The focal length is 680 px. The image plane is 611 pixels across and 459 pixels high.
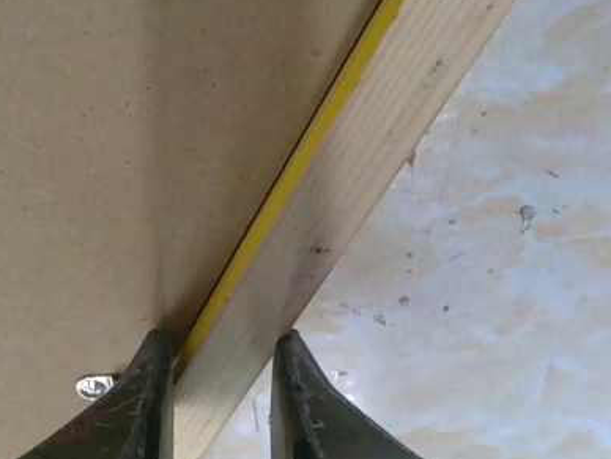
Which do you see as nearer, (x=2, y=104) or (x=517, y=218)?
(x=2, y=104)

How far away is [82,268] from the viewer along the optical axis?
0.459 feet

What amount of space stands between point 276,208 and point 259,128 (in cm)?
1.6

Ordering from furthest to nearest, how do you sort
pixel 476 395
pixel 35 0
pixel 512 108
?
pixel 476 395 > pixel 512 108 > pixel 35 0

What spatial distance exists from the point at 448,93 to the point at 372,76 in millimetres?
14

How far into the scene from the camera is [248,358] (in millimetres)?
149

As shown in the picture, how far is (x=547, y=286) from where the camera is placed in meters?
0.157

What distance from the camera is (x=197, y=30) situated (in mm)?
116

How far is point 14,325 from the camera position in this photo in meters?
0.147

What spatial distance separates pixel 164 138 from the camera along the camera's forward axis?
4.96 inches

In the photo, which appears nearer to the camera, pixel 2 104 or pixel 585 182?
pixel 2 104

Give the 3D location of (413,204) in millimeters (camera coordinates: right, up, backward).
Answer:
(22, 5, -144)

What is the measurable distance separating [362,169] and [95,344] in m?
0.073

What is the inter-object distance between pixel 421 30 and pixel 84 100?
6.0 cm

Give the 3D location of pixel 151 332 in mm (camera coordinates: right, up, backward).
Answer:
(-34, -22, -146)

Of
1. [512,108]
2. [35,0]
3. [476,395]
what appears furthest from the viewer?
[476,395]

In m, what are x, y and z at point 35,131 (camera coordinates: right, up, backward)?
(-0.050, 0.018, -0.122)

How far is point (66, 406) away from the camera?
0.161m

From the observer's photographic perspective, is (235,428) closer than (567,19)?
No

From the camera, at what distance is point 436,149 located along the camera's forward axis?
0.137 m

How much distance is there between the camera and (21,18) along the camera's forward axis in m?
0.112
